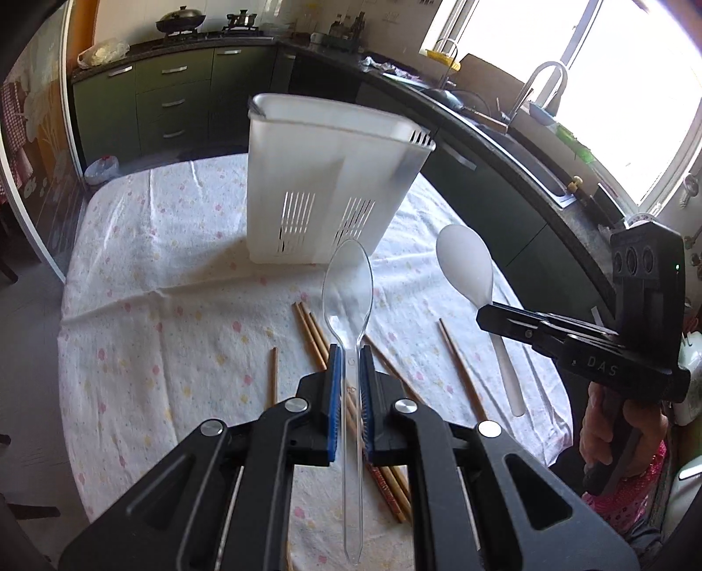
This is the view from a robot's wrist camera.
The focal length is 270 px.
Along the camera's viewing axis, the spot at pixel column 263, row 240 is 23.9 cm out.
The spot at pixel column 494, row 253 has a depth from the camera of 66.0 cm.
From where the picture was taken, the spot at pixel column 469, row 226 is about 69.8 cm away.
